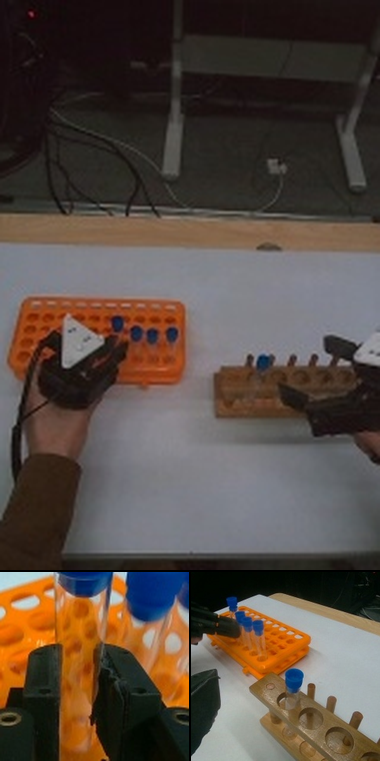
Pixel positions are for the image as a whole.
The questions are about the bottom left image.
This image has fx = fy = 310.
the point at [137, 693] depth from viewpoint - 2.9 in
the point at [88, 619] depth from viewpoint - 2.7 in
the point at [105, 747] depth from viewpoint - 3.5 in
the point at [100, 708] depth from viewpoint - 3.5 in
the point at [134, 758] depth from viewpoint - 3.2 in
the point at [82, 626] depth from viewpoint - 2.7 in
